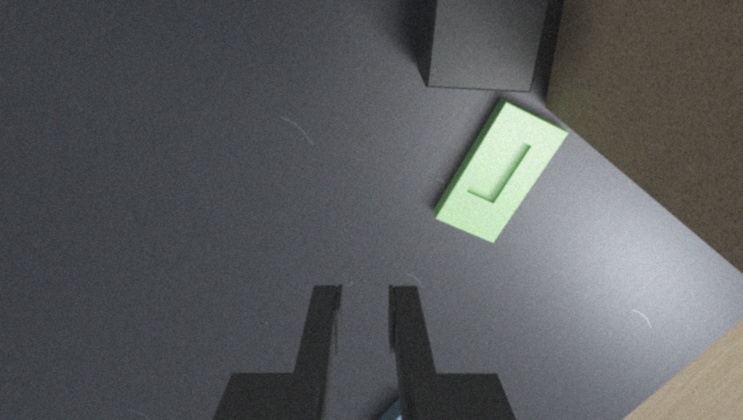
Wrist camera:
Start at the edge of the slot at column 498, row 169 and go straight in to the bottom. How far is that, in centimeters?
0.4

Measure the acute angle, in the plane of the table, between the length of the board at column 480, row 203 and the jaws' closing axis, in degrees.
65

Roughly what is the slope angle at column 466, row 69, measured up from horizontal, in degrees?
0

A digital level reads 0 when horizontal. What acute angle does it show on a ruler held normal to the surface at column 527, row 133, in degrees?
90

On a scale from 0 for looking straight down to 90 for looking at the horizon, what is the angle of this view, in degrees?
27

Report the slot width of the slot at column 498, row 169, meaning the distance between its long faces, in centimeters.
1.9

